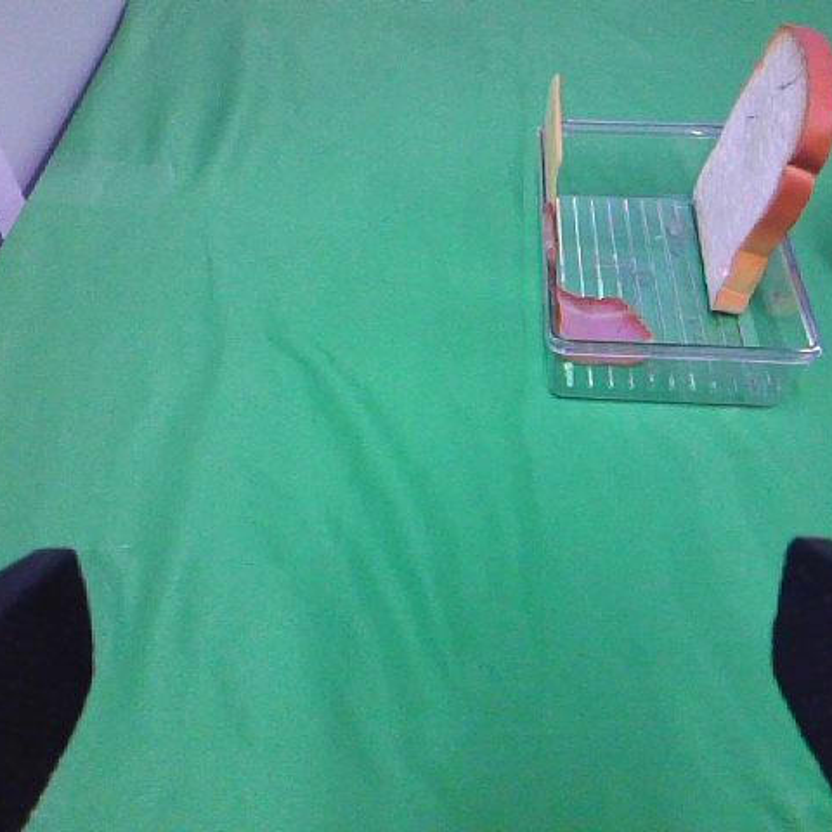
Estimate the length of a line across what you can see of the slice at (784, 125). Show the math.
Real span ≈ 14.0 cm
Endpoints: (706, 282), (827, 40)
Span in pixels = sqrt((827 - 706)^2 + (282 - 40)^2) = 271 px
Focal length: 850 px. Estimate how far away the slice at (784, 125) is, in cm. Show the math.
Distance from the camera = focal length * real span / span in pixels = 850 * 14.0 / 271 = 43.9 cm
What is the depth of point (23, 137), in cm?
56.3
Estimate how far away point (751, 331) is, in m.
0.492
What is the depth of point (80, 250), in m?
0.529
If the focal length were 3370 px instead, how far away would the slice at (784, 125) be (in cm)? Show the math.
Distance from the camera = focal length * real span / span in pixels = 3370 * 14.0 / 271 = 174.1 cm
